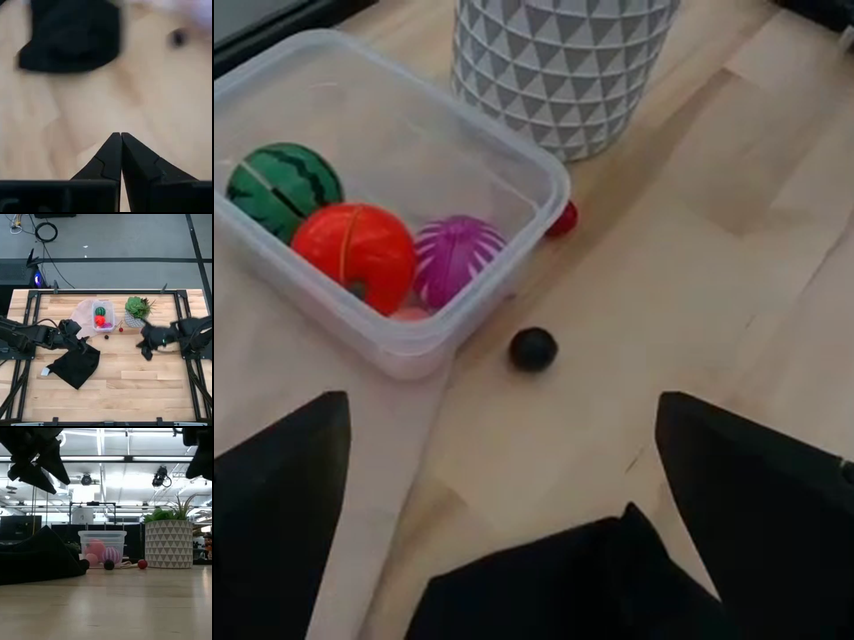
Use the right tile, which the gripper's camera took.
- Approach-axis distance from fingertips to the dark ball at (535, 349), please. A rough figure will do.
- roughly 18 centimetres
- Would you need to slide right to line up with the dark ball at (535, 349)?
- yes
